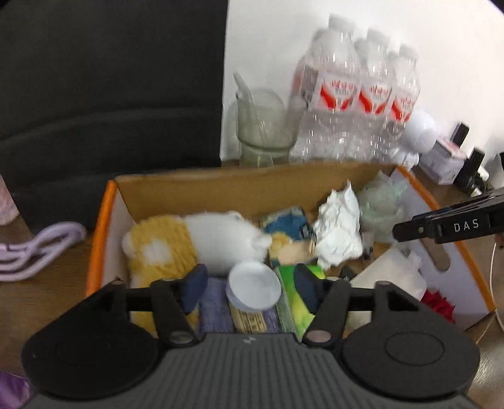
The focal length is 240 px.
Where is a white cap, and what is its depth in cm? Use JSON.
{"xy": [254, 290], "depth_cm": 16.8}
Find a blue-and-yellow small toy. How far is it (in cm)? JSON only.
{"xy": [290, 239], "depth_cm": 22.4}
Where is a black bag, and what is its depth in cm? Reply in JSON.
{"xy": [110, 79], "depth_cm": 13.5}
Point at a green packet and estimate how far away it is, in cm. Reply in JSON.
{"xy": [293, 302], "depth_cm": 16.8}
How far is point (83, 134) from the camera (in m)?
0.157
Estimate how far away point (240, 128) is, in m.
0.278
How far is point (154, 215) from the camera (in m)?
0.214
